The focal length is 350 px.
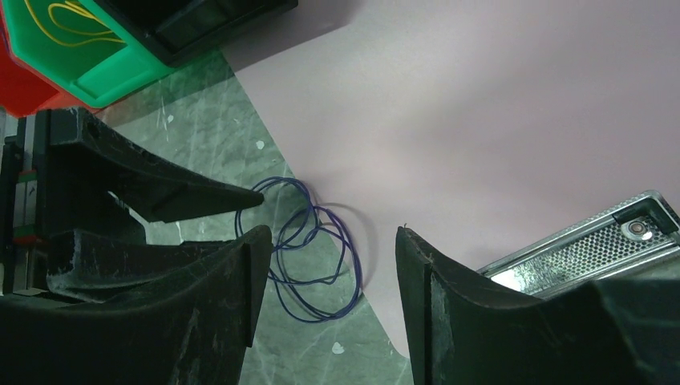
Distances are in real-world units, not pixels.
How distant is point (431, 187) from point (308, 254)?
105 millimetres

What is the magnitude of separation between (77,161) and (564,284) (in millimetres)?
234

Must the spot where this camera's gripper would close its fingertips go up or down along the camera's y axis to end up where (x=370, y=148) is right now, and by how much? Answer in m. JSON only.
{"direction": "up", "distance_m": 0.044}

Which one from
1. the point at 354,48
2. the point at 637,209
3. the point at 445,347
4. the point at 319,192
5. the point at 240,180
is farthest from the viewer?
the point at 240,180

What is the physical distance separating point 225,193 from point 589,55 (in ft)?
0.670

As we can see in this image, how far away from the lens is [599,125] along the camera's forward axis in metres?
0.154

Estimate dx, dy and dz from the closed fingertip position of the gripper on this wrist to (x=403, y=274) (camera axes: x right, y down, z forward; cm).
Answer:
(2.6, 1.2, -2.4)

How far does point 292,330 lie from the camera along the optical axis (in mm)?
272

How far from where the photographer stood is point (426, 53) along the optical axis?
188 millimetres

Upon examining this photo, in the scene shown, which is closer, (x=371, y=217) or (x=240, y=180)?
(x=371, y=217)

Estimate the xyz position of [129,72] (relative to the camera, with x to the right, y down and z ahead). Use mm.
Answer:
(-169, -92, 269)

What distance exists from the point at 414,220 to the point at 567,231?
0.077 metres

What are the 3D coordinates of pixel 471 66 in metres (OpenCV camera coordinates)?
(0.064, -0.064, 0.177)

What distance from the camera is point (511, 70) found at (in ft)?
0.552

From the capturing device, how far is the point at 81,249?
0.434ft

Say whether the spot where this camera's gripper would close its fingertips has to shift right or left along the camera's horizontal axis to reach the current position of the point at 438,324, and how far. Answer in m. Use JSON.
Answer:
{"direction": "right", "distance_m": 0.027}

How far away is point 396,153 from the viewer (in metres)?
0.205

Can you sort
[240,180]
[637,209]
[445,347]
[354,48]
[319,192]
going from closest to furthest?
[445,347] < [637,209] < [354,48] < [319,192] < [240,180]

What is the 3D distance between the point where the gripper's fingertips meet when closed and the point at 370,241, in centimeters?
7.7

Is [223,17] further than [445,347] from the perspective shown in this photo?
Yes

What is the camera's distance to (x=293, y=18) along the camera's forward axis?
229 mm

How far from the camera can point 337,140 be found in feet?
0.738

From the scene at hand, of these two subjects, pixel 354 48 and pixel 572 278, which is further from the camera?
pixel 354 48

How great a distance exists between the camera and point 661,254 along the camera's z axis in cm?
14.4

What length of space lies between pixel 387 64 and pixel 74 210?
173mm

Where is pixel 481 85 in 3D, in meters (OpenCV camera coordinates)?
(0.069, -0.054, 0.176)

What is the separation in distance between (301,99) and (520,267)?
0.166 m
